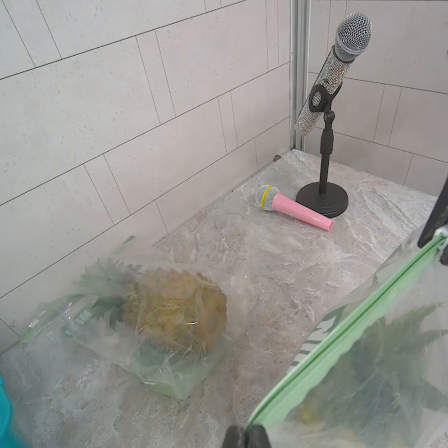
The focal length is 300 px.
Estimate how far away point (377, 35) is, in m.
0.617
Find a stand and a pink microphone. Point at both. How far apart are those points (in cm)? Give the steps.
Stand: at (320, 196), depth ≈ 65.9 cm
Pink microphone: at (272, 200), depth ≈ 64.4 cm
Difference in the image plane ≈ 10.7 cm
Depth difference = 65.9 − 64.4 = 1.5 cm
Total distance = √(difference in the image plane² + depth difference²) = √(10.7² + 1.5²) = 10.8 cm
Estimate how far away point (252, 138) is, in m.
0.747
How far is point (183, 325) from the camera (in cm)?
38.2
